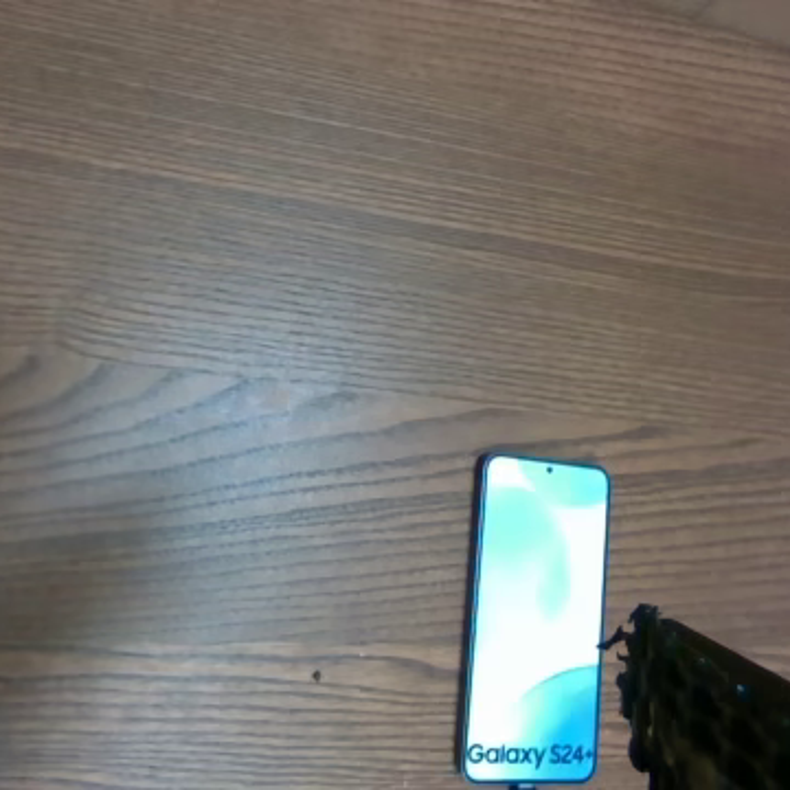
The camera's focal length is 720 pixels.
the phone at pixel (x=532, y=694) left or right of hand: Right
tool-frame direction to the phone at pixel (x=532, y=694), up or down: Down
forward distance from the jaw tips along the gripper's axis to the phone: 18 centimeters
